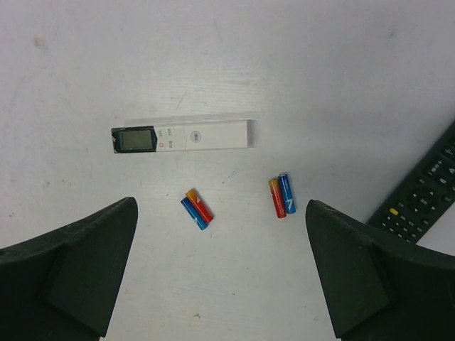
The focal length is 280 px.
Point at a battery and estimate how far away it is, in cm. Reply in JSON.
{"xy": [283, 179], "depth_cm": 29.7}
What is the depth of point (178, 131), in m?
0.290
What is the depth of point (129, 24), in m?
0.302
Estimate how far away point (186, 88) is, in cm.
30.5
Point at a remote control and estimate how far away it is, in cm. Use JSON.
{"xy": [424, 195], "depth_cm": 26.3}
